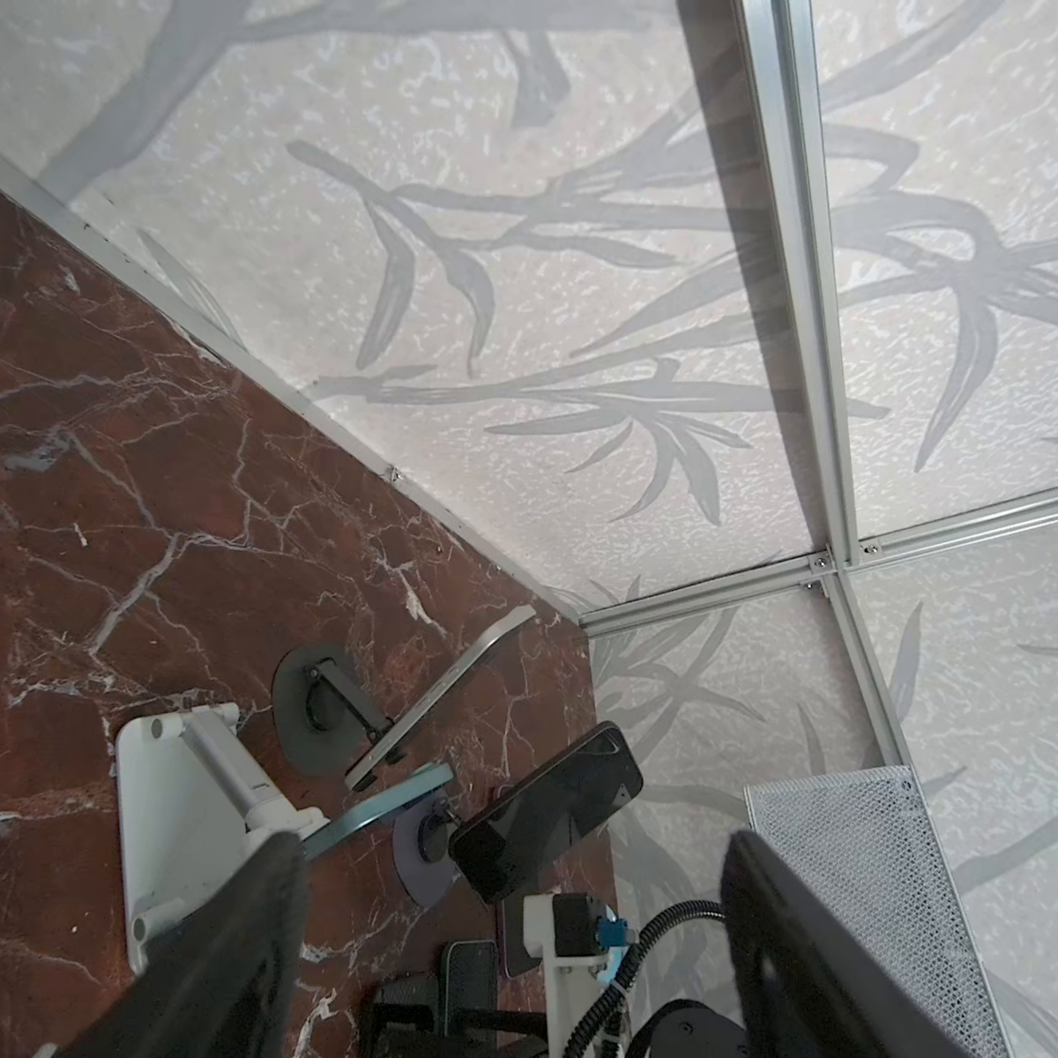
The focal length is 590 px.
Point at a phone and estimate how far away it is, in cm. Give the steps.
Position in the image: (586, 784)
Edge pixels: (466, 878), (629, 751)
Size in the image = √((629 − 466)² + (878 − 751)²) = 207 px
True size ≈ 14.5 cm
Depth = focal length × true size / size in the image = 590 × 14.5 / 207 = 41.3 cm
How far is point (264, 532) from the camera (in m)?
0.413
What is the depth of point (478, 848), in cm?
42.2
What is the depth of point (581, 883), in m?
0.694
